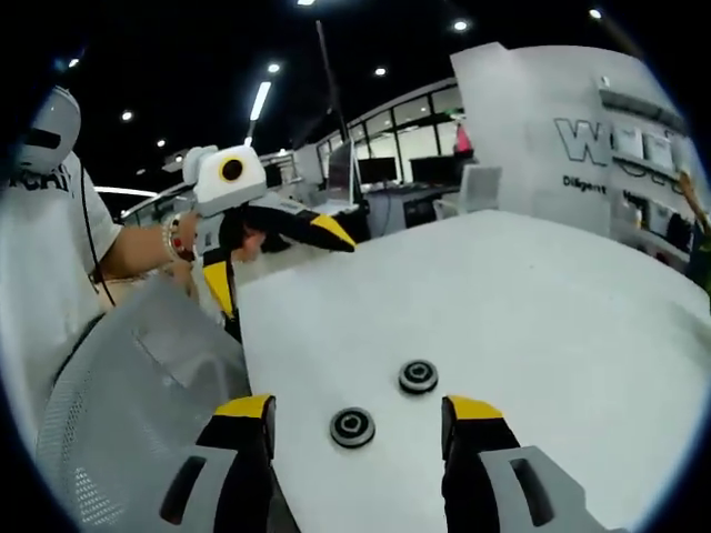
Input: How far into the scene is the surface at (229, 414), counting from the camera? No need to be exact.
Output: 0.08 m
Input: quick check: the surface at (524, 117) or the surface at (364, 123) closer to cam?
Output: the surface at (524, 117)
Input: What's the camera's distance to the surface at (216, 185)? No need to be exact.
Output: 0.18 m
